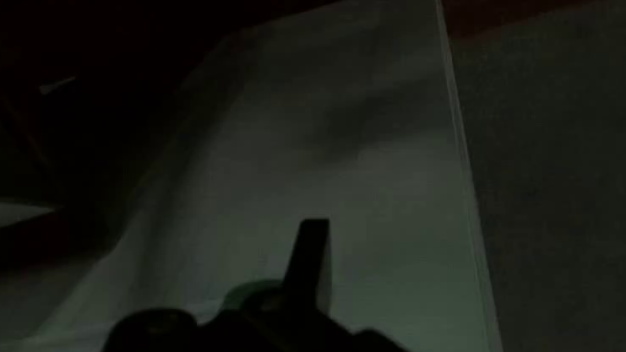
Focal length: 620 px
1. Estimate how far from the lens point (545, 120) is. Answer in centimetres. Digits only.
133.5
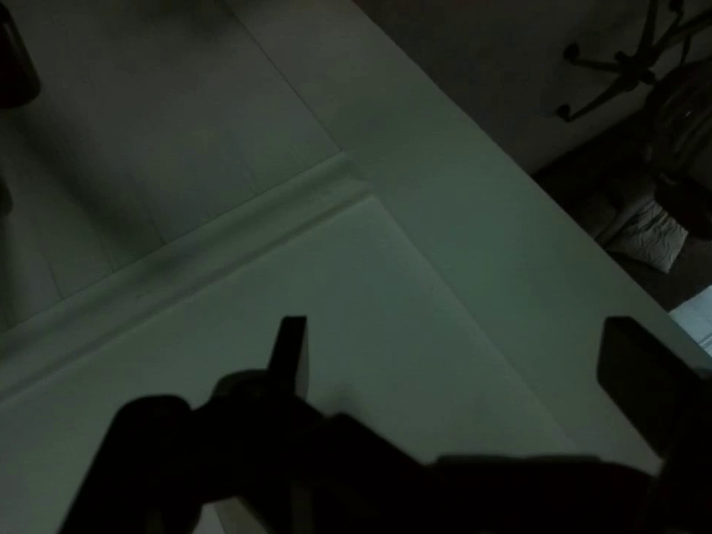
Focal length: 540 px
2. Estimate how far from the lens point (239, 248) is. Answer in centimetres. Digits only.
43.6
